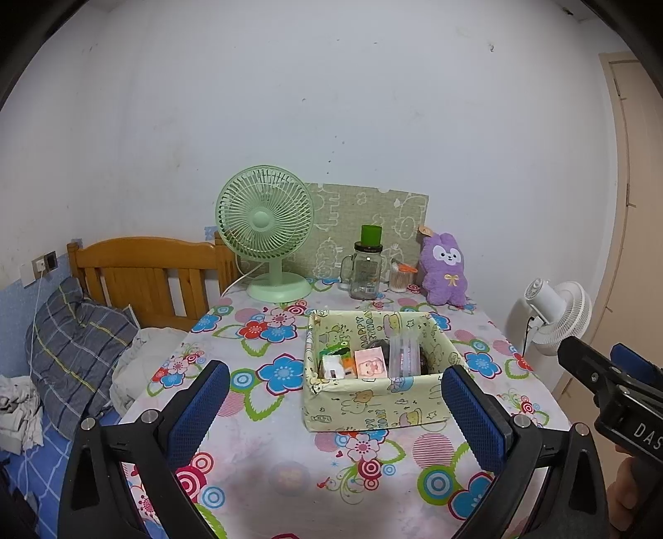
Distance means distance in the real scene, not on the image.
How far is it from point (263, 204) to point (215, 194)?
1.040 ft

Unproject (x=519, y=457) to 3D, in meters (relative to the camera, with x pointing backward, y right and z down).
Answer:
(-0.045, 0.051, 0.046)

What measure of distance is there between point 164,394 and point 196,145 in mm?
698

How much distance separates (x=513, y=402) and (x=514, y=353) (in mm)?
167

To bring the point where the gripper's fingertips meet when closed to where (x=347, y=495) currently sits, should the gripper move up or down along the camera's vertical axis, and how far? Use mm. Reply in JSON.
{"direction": "down", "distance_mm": 184}

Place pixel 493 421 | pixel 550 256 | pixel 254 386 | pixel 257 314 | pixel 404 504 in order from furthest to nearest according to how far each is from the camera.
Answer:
1. pixel 550 256
2. pixel 257 314
3. pixel 254 386
4. pixel 404 504
5. pixel 493 421

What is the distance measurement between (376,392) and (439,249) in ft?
1.75

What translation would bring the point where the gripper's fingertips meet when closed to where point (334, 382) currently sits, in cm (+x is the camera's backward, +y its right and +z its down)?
(-11.2, 0.0, 5.8)

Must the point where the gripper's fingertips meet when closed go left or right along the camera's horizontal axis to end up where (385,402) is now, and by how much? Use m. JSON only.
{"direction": "right", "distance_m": 0.058}

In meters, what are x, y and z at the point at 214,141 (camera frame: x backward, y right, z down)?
(-0.611, -0.359, -0.446)

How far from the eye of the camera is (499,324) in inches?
33.47

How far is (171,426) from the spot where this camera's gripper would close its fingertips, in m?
0.09

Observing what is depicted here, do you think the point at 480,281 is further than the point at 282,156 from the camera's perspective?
Yes

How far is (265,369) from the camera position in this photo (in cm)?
39.2

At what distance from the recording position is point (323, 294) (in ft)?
2.20

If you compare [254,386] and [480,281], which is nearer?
[254,386]

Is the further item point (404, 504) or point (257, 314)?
point (257, 314)

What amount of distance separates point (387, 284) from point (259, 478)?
2.104ft

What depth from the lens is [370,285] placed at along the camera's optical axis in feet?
2.09

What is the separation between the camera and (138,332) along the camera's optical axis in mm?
605

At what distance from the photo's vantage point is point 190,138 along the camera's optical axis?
599 mm

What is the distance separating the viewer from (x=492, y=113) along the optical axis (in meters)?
0.56

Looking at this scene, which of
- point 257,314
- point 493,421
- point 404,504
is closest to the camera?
point 493,421

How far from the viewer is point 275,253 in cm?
54.7

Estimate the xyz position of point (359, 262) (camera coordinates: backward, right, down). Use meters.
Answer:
(-0.625, 0.063, -0.068)

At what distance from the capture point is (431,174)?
65.5cm

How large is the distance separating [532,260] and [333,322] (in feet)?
2.79
